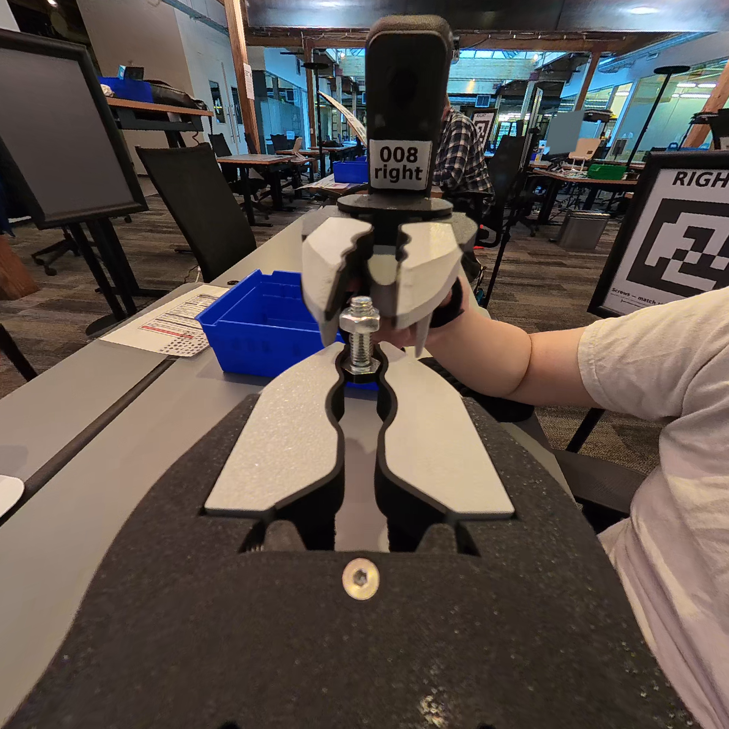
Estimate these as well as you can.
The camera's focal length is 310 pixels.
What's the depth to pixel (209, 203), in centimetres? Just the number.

117.7

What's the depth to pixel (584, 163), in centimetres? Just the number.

422.8

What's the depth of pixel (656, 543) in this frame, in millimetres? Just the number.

280

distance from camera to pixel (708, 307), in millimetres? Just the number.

273

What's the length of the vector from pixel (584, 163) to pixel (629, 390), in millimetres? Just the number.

5555

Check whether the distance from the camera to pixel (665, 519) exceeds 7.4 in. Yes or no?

yes

